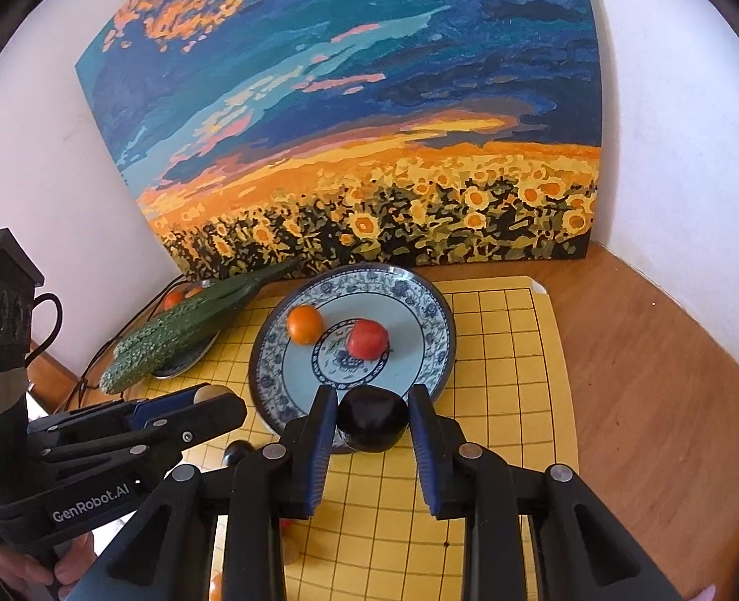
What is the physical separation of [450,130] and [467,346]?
0.551ft

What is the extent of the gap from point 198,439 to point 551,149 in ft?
0.970

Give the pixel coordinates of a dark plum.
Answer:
(238, 452)

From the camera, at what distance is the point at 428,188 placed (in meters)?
0.239

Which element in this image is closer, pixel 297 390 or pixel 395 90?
pixel 395 90

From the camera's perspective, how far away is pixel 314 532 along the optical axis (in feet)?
0.537

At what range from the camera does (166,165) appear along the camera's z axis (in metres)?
0.249

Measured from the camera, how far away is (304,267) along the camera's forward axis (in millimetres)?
329

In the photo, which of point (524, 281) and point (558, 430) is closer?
point (558, 430)

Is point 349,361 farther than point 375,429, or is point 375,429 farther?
point 349,361

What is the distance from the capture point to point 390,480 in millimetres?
179

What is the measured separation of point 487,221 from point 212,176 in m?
0.267

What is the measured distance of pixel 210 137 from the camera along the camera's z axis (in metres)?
0.225

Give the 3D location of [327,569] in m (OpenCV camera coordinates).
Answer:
(-0.030, 0.179, 0.143)

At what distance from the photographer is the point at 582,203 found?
0.693 ft

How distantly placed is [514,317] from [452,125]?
160 mm

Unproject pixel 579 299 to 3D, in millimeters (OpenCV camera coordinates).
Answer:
(187, -3, 227)

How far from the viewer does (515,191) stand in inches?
8.76
